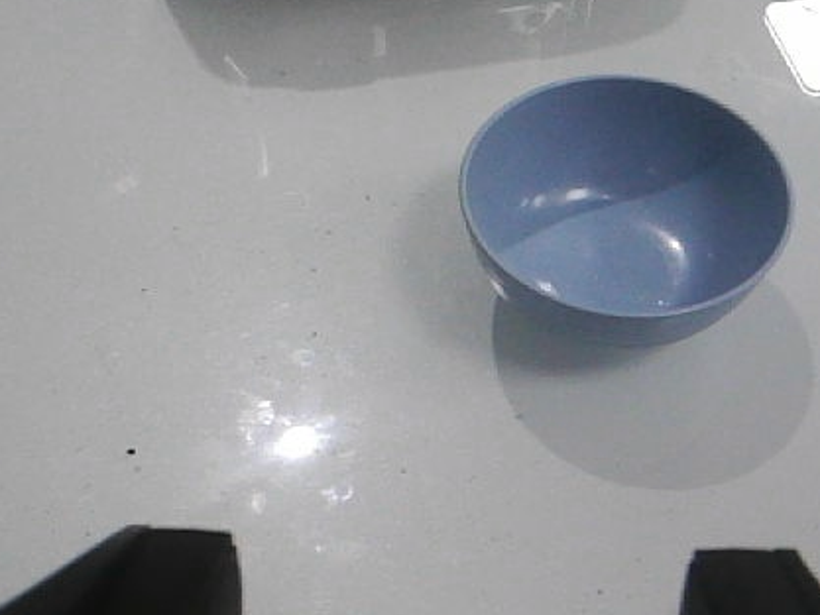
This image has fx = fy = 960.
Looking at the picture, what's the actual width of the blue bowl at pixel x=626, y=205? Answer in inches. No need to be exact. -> 5 in
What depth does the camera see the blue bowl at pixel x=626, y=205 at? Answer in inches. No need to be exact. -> 18 in
